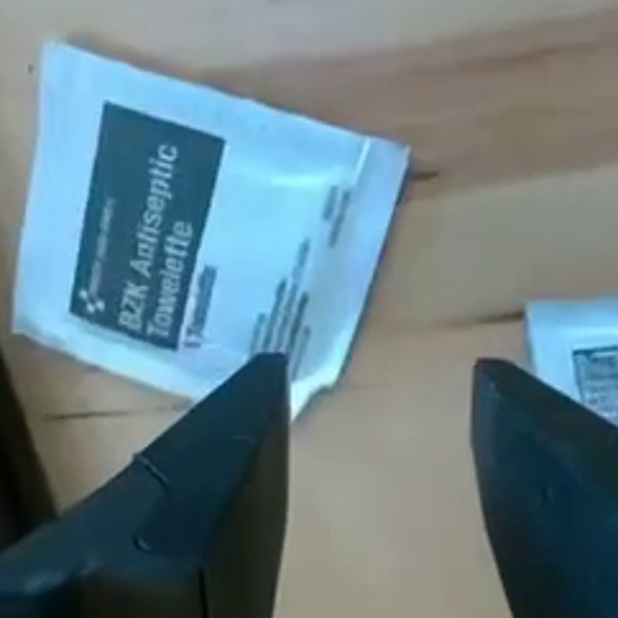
Question: Estimate the white packet at 213,203's real width, not how big it looks in the image.
Answer: 56 millimetres.

Question: How far back from the lens is the white packet at 213,203?
Answer: 125 millimetres.

